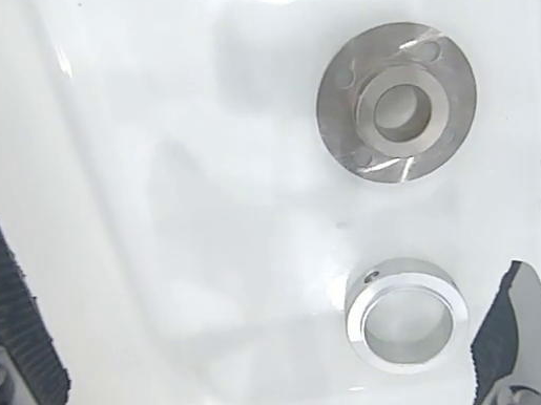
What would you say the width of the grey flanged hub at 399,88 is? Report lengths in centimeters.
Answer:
5.4
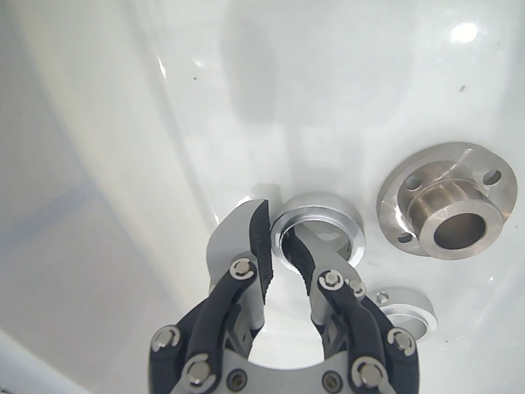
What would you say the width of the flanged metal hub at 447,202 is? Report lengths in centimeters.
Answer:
5.6
